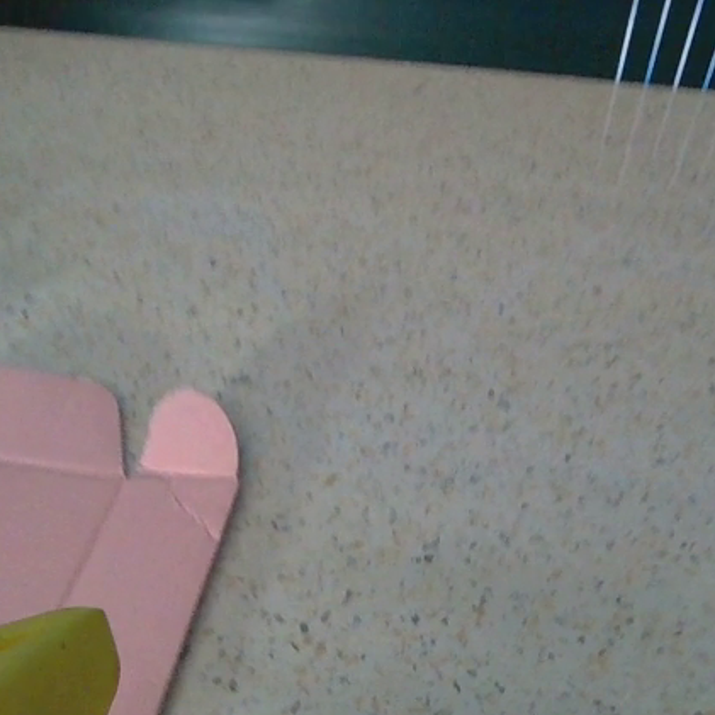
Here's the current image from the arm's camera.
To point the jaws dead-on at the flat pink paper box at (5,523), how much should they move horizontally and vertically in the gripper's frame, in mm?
Left 142mm / down 62mm.
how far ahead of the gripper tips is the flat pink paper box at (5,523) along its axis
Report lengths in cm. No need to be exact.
11cm.
